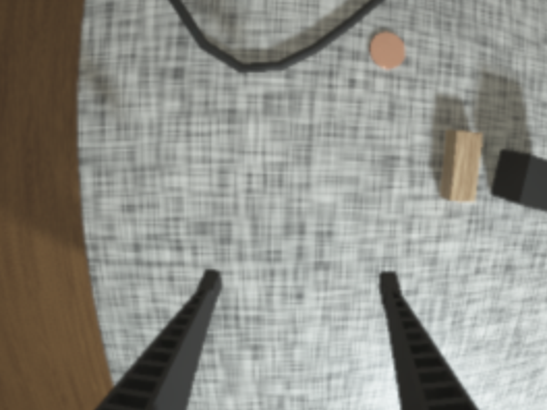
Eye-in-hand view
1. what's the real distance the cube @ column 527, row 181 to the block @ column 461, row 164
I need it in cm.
4.6 cm
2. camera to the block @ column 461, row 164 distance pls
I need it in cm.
22.4 cm
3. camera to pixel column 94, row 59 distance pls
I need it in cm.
20.8 cm
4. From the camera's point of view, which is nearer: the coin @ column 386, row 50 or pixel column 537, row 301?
The coin @ column 386, row 50
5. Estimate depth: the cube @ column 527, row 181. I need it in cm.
20.9 cm
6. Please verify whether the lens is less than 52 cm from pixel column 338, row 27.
Yes
